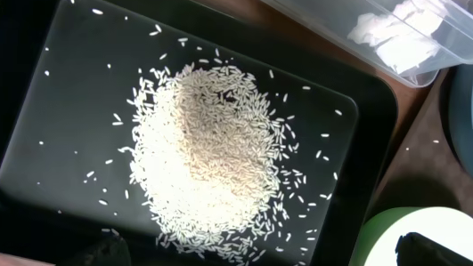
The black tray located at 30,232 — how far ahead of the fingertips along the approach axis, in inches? 3.2 inches
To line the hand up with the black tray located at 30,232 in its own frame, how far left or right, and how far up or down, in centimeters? left by 16.1 centimeters, down by 7.0 centimeters
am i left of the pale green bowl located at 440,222 yes
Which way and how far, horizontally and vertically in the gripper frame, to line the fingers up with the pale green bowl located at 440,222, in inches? right by 5.8 inches, down by 3.4 inches
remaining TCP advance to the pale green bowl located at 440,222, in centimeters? 11.5 centimeters
